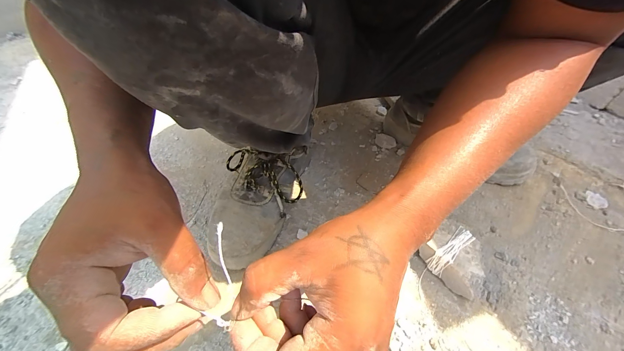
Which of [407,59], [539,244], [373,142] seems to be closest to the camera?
[407,59]

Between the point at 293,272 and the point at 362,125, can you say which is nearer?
the point at 293,272

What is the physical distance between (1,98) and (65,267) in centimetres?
91.7

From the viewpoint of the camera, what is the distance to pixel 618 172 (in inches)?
19.73

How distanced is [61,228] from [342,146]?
0.462 metres

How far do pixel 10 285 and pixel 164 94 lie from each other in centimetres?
45.0

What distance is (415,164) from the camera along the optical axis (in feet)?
0.603

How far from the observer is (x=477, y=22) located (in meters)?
0.265

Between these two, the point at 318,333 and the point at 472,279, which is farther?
the point at 472,279

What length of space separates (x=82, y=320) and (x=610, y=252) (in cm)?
62.2

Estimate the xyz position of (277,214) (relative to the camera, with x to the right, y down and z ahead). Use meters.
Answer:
(-0.051, 0.057, 0.385)

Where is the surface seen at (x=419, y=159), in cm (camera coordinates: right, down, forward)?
(7.6, -1.1, 18.5)

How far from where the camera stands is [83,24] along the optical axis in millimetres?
103

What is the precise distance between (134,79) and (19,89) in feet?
3.006

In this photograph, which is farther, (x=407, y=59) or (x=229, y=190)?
(x=229, y=190)

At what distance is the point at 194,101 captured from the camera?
0.162 meters

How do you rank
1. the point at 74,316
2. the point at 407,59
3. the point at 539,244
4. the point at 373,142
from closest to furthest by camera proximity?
1. the point at 74,316
2. the point at 407,59
3. the point at 539,244
4. the point at 373,142

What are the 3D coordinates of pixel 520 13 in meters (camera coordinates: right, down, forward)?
(0.153, -0.119, 0.193)

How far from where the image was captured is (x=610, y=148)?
0.541 metres

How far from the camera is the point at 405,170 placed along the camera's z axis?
0.186 m

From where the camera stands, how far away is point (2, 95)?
0.686 meters

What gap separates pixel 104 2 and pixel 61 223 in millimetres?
108

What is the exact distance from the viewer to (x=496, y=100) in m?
0.185
